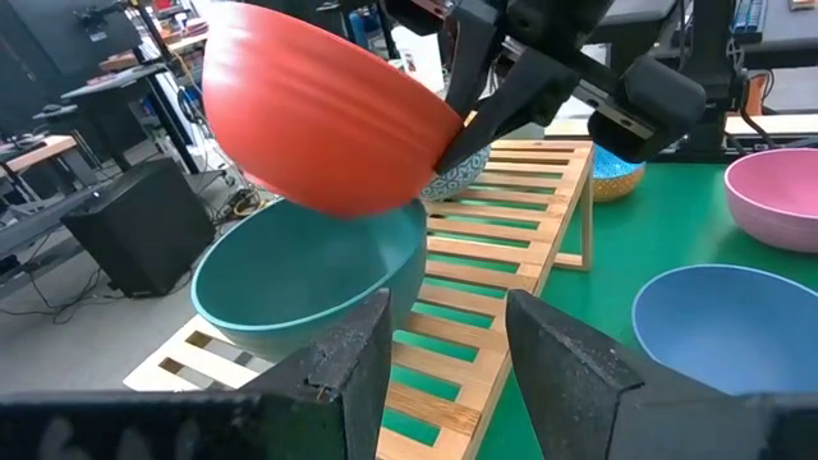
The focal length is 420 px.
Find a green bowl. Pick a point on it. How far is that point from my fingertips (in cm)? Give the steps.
Where the fingertips would meet: pixel (451, 306), depth ≈ 11.0 cm
Green bowl: pixel (313, 274), depth ≈ 32.1 cm
Forward = object depth - fingertip depth = 32.1 - 11.0 = 21.1 cm
Right of the fingertips ≈ -8.7 cm
Down from the fingertips ≈ 1.2 cm
Total distance = sqrt(forward^2 + right^2 + down^2) = sqrt(21.1^2 + (-8.7)^2 + 1.2^2) = 22.9 cm
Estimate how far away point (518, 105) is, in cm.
21.2
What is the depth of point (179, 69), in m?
2.88
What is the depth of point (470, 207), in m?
0.39
